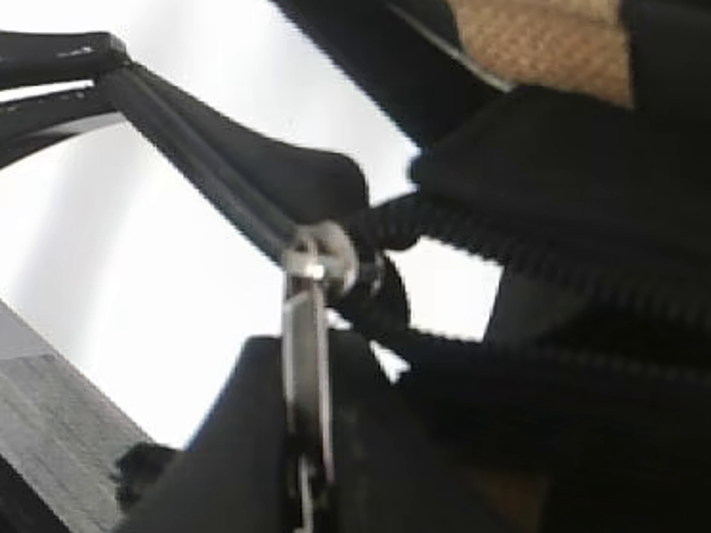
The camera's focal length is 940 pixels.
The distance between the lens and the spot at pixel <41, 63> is 7.7 in.
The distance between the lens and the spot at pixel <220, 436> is 3.6 in.
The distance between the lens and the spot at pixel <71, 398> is 68.9 in.
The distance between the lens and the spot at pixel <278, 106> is 15.3 in.
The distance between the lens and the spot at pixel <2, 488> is 20.6 in.
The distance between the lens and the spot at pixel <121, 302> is 18.1 in.
